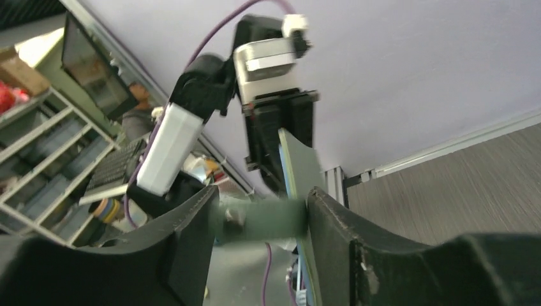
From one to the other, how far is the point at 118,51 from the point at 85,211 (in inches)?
136.74

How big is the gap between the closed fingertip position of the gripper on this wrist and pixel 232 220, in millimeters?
23

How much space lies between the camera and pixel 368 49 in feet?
1.982

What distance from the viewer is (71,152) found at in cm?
367.0

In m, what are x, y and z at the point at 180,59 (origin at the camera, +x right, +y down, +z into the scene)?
(-0.215, -0.240, 0.681)

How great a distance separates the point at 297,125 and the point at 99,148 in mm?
4447

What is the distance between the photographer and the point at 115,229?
350.6 cm

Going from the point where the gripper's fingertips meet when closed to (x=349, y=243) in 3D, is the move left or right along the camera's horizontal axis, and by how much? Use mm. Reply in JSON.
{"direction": "right", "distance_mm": 26}

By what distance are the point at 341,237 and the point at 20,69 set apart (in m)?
4.540

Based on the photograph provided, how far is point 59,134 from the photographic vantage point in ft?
11.866

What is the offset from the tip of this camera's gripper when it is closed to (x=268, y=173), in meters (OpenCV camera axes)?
(0.005, 0.001, 0.158)

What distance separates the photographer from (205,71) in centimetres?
32.6

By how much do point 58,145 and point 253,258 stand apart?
3.922m

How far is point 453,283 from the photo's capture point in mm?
40

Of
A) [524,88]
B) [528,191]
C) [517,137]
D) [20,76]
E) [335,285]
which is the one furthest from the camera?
[20,76]

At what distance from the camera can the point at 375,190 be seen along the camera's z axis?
67.7cm

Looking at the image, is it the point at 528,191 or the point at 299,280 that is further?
the point at 299,280

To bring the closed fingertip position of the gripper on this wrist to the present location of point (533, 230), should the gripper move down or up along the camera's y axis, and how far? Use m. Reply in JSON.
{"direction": "down", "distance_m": 0.100}

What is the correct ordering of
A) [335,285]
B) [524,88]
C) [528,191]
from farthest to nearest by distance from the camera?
1. [524,88]
2. [528,191]
3. [335,285]

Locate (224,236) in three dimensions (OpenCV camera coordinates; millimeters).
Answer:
(-21, 40, 138)

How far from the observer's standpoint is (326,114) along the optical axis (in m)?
0.722

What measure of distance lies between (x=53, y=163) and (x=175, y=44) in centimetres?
373.2

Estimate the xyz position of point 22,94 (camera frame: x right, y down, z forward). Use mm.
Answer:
(-2996, -756, 3337)

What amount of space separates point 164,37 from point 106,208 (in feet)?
10.671

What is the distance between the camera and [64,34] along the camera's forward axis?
61.3 centimetres

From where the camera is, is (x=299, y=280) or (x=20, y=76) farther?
(x=20, y=76)
